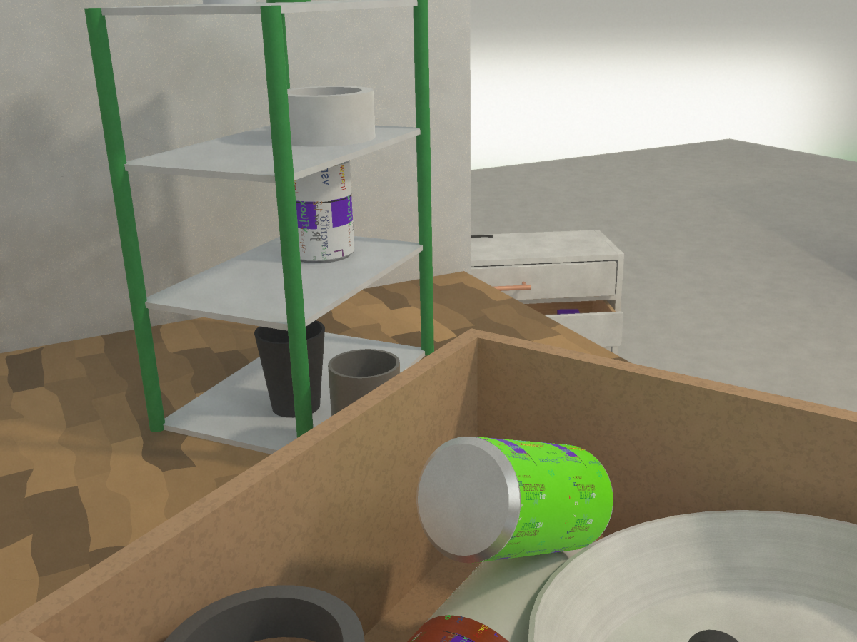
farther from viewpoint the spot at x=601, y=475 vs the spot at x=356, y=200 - the spot at x=356, y=200
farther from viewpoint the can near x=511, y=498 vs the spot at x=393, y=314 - the spot at x=393, y=314
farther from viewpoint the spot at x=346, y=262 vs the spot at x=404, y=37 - the spot at x=404, y=37
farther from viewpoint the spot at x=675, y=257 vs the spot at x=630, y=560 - the spot at x=675, y=257
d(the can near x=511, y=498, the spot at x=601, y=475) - 4.2 inches
